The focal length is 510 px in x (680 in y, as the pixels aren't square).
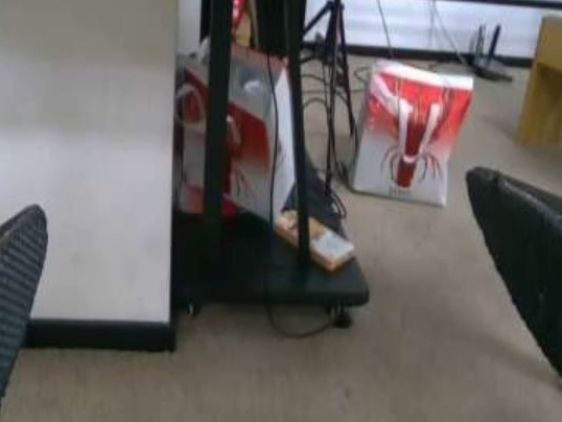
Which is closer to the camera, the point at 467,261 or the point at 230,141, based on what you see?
the point at 230,141

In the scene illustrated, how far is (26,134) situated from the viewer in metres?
0.79

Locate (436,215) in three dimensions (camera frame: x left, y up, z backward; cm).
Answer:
(-45.2, -0.8, -157.7)

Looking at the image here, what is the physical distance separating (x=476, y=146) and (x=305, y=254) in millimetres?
1211

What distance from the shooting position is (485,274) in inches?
54.00

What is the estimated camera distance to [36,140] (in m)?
0.80

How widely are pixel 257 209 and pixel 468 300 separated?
0.52 meters

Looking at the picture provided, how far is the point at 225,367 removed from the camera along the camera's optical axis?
0.98 meters

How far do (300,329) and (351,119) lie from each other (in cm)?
99.6

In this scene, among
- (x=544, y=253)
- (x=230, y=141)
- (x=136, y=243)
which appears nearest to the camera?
(x=544, y=253)

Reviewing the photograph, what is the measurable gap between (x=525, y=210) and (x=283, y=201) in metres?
1.03

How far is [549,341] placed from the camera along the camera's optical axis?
0.331ft

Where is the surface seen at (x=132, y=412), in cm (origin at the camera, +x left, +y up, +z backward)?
(25.6, -26.0, -86.8)

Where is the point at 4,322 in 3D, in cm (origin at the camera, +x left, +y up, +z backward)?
(5.2, -1.6, -9.1)

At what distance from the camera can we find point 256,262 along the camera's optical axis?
111.5cm

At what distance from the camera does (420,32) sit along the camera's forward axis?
300.4 centimetres

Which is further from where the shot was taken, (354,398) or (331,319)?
(331,319)

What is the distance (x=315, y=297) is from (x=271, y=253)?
13.4 centimetres

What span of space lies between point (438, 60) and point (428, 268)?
1.98 meters

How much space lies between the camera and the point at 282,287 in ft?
3.52

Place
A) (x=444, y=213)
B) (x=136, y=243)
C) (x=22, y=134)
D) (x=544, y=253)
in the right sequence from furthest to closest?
(x=444, y=213) → (x=136, y=243) → (x=22, y=134) → (x=544, y=253)

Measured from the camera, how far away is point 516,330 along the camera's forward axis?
3.988 feet

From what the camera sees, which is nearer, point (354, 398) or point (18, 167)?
point (18, 167)
